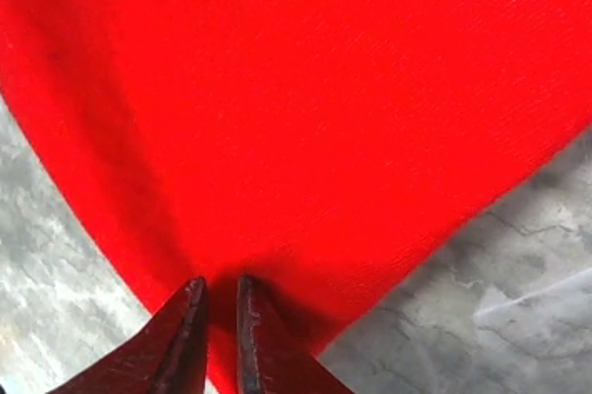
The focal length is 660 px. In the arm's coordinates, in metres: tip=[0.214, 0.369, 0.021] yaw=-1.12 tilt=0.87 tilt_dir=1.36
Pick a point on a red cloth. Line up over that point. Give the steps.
Red cloth: pixel (282, 44)
Spot straight below the gripper: (230, 292)
Offset right in the picture ≈ 0.015 m
Offset up in the picture ≈ 0.057 m
Picture right, in the arm's axes = (cos(yaw), sin(yaw)) = (cos(-1.12), sin(-1.12)) = (0.436, -0.900)
Picture up, in the arm's axes = (-sin(yaw), cos(yaw)) = (0.900, 0.436)
Move = offset right × picture right + offset up × picture up = 0.015 × (0.436, -0.900) + 0.057 × (0.900, 0.436) = (0.058, 0.011) m
Target = tip + move = (0.214, 0.369) + (0.058, 0.011) = (0.272, 0.380) m
Length of the move = √(0.058² + 0.011²) = 0.059 m
Lined up before moving (within 0.02 m)? 0.059 ≥ 0.02, so no
